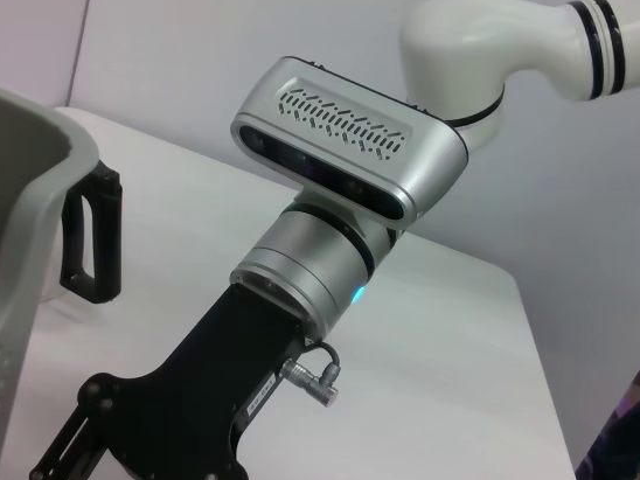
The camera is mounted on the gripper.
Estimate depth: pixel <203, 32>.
0.834 m
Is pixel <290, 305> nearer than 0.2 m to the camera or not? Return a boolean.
false
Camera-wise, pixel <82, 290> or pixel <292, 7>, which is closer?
pixel <82, 290>
